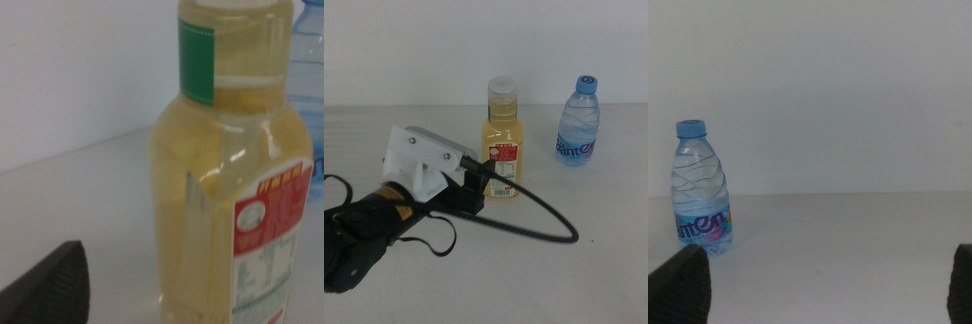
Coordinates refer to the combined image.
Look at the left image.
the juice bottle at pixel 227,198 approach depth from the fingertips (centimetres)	5.0
